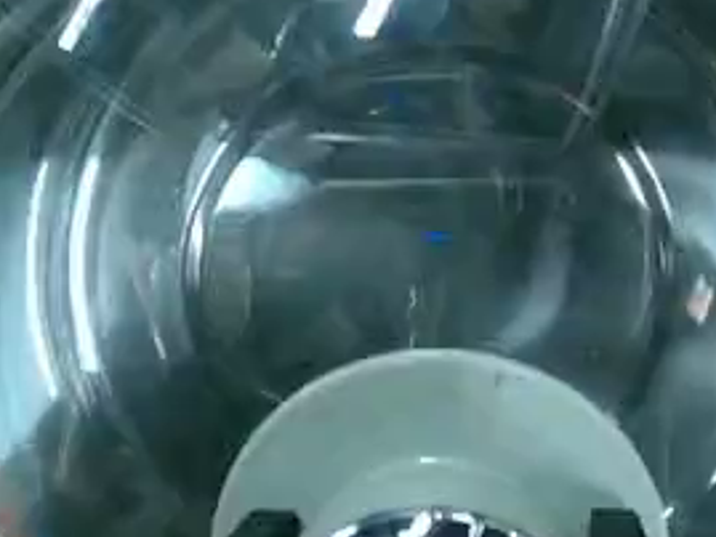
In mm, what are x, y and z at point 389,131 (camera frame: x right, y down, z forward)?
(7, -27, 205)

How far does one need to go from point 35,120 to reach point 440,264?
8.6 cm

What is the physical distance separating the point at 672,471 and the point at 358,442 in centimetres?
8.1

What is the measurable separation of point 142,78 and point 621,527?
0.115 meters

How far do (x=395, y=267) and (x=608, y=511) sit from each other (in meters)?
0.090

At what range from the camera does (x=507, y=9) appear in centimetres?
19.1

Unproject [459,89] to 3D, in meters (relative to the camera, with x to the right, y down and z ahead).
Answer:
(0.020, -0.035, 0.200)

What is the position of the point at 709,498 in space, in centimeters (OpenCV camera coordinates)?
(6.8, 4.5, 19.5)

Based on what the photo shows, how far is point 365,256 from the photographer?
22.1 centimetres

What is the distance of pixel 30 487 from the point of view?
20.6 cm

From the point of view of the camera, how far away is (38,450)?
0.677 feet

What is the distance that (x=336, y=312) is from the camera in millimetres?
224

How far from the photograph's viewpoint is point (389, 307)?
0.228m

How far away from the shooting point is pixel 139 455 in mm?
214

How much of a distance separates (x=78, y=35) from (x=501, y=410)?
0.098 meters

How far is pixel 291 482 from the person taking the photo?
0.492 feet

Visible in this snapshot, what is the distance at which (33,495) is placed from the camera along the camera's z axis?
20.6cm

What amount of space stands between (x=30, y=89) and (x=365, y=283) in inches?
3.06
